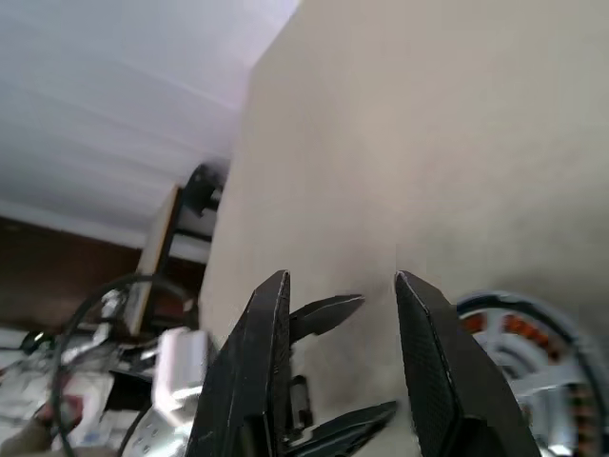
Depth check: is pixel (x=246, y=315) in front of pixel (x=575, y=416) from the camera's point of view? Yep
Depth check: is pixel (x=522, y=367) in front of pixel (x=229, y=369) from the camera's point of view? Nope
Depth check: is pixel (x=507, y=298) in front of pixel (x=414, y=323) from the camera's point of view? Nope
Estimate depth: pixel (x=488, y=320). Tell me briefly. Looking through the camera, pixel (x=488, y=320) is about 15.0 centimeters away.
